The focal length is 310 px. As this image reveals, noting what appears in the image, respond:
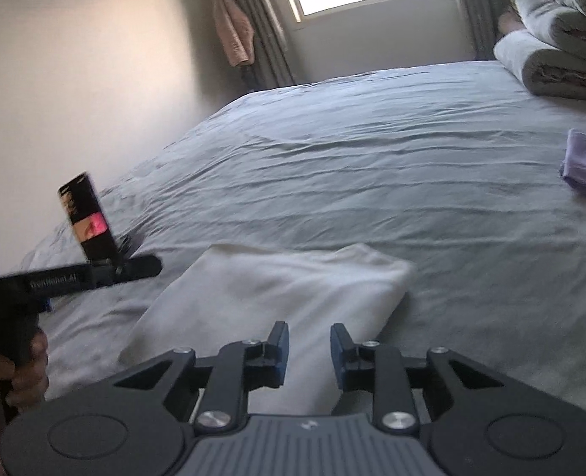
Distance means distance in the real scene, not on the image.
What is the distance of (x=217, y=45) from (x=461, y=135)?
8.652 feet

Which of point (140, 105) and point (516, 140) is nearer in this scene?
point (516, 140)

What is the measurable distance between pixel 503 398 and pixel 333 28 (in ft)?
9.146

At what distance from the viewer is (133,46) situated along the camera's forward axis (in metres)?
1.674

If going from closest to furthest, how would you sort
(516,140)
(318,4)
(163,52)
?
(516,140), (163,52), (318,4)

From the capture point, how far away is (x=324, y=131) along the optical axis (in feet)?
2.157

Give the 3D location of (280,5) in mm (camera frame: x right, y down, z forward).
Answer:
(-137, -2027, 2193)

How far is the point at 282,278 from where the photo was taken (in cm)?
24.9

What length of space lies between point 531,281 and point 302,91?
141.6cm

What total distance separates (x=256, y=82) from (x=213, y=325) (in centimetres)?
274.3

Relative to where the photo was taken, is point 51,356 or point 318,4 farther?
point 318,4

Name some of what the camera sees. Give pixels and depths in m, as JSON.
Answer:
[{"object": "grey bed sheet", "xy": [389, 154], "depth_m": 0.451}, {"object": "white garment", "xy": [288, 285], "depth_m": 0.241}, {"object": "stand", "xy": [89, 222], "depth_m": 0.427}]

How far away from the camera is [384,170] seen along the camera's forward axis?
1.342 ft

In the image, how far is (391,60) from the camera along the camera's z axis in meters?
2.133

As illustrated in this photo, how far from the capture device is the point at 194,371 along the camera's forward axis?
0.081 meters

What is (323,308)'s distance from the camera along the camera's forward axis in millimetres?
208

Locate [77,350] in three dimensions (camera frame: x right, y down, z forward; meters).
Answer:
(-0.253, 0.126, 0.286)

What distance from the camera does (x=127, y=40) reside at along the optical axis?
1.622 m
